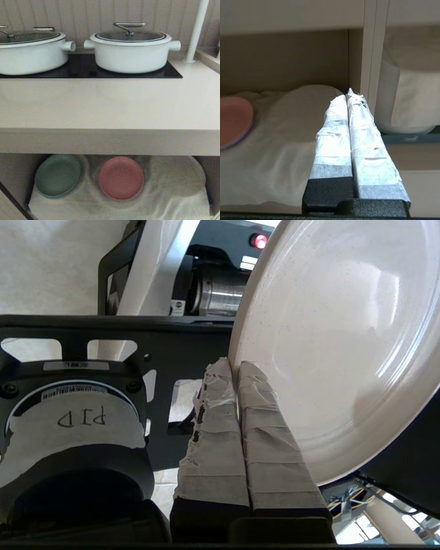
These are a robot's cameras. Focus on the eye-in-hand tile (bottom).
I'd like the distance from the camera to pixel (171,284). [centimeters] 58.2 centimeters.
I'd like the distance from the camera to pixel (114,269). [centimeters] 54.8 centimeters.
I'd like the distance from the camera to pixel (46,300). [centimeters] 74.4 centimeters.
